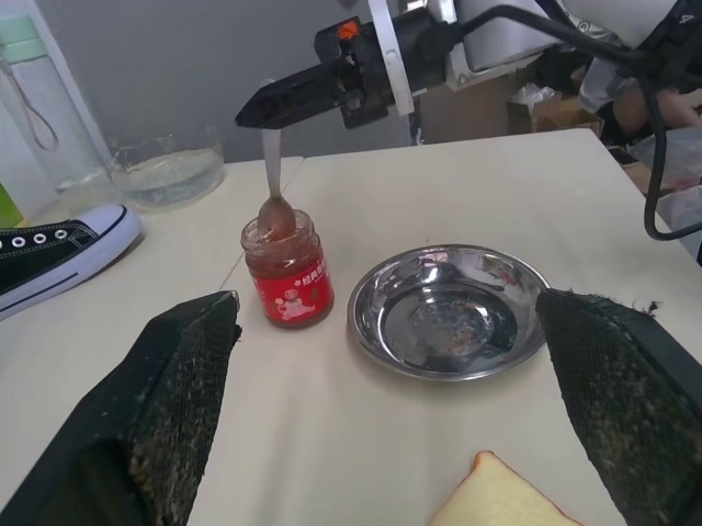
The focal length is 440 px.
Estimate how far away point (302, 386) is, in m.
0.290
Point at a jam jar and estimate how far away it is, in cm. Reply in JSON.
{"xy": [289, 271], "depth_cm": 30.4}
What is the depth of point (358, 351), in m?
0.307
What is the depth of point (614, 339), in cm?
7.2
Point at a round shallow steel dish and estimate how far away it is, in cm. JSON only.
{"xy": [440, 312], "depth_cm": 31.8}
